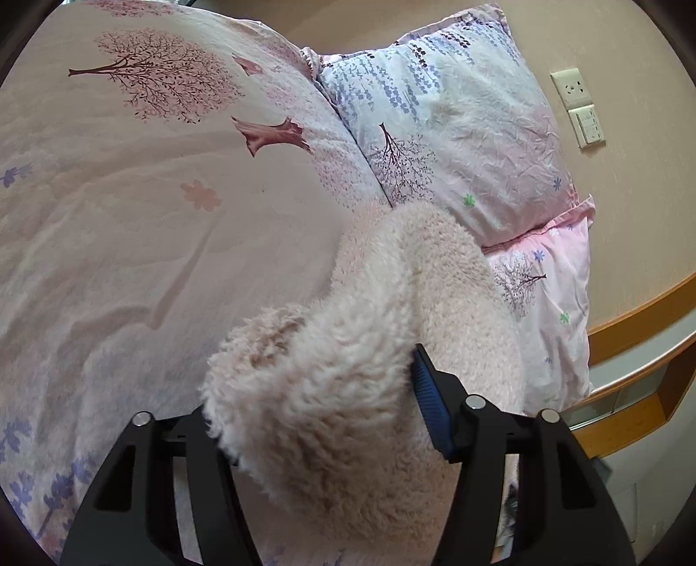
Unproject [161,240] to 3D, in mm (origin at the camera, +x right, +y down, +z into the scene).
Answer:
(-78, -18, 92)

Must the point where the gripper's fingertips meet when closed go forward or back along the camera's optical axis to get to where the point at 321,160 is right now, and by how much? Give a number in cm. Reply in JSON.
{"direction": "forward", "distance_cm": 11.8}

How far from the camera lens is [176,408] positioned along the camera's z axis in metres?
0.08

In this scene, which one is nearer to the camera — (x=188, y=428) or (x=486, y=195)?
(x=188, y=428)

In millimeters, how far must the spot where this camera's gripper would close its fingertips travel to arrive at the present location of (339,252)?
107

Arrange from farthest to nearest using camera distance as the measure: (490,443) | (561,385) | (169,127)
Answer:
(561,385), (169,127), (490,443)

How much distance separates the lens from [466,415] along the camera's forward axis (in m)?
0.07

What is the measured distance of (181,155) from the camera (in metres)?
0.11

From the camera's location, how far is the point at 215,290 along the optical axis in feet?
0.37

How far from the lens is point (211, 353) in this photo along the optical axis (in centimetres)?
10.0

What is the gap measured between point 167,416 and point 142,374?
1.8 cm

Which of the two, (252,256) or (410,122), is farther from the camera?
(410,122)

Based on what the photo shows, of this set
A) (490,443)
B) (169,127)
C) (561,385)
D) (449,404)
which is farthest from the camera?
(561,385)

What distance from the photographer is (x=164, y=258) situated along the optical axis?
0.302 ft

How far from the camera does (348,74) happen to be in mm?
310

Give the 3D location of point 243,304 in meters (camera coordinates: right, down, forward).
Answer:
(-0.050, 0.011, 0.123)

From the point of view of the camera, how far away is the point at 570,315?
37.2 centimetres

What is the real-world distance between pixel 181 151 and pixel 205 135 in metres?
0.03

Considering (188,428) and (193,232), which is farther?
(193,232)

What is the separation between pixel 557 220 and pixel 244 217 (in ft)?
1.70

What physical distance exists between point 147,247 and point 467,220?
409 mm

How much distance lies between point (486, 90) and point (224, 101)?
1.229 ft

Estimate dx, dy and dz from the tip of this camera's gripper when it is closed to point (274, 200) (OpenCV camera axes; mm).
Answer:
(-47, -89, 37)

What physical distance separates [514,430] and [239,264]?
0.452 ft

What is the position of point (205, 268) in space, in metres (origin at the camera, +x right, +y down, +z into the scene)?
(-0.064, -0.006, 0.110)

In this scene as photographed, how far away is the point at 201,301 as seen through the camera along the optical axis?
0.10 m

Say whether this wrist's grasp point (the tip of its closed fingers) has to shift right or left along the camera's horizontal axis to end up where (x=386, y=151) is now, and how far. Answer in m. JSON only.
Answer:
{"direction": "right", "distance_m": 0.057}
